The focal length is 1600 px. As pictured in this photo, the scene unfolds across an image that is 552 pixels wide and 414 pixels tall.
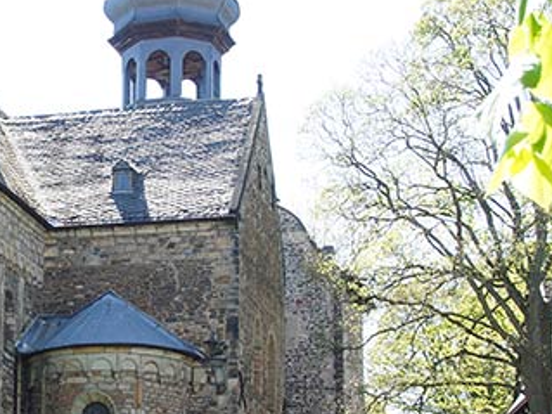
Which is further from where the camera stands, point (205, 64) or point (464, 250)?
point (205, 64)

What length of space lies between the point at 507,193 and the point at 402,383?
502cm

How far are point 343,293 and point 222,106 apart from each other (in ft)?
17.9

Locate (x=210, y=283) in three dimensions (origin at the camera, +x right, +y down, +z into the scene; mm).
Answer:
(-1351, 1568, 32989)

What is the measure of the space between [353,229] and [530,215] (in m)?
3.78

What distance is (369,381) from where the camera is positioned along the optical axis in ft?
115

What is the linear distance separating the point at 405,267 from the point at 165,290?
5172 mm

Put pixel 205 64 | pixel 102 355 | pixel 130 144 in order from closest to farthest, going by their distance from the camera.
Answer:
pixel 102 355 < pixel 130 144 < pixel 205 64

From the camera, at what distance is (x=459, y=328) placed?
3595 centimetres

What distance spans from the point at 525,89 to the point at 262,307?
3344 centimetres

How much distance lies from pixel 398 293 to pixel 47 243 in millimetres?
7579

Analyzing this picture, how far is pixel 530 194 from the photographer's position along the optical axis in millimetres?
3542

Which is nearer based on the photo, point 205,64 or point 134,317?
point 134,317

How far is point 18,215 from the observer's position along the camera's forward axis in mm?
31761

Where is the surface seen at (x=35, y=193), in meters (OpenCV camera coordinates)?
(-5.22, -0.30, 34.53)

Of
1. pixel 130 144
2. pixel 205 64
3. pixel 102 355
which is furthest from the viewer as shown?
pixel 205 64

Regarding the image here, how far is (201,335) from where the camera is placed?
32.8 m

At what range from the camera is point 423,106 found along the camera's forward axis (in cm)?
3371

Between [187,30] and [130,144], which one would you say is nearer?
[130,144]

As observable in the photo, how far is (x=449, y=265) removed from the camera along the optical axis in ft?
113

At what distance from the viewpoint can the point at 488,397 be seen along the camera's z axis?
132 feet

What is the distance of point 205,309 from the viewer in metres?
32.9

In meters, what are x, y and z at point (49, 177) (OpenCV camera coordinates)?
(-5.04, -0.66, 35.40)
